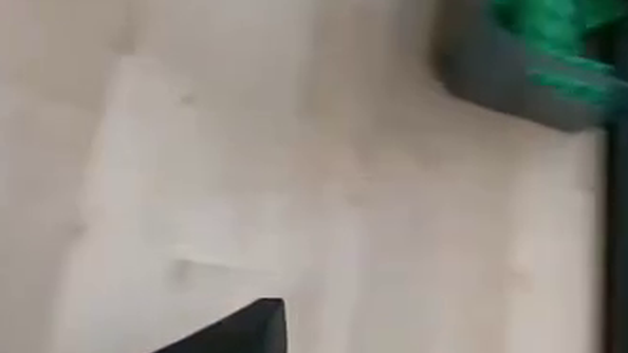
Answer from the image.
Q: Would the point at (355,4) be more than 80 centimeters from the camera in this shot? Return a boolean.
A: false
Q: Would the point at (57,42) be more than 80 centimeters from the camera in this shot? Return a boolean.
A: false
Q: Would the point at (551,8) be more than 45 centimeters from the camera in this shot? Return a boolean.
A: false
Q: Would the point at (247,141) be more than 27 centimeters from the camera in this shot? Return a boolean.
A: true
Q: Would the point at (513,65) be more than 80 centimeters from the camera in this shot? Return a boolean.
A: false
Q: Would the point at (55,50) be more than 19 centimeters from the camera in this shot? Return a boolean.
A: true
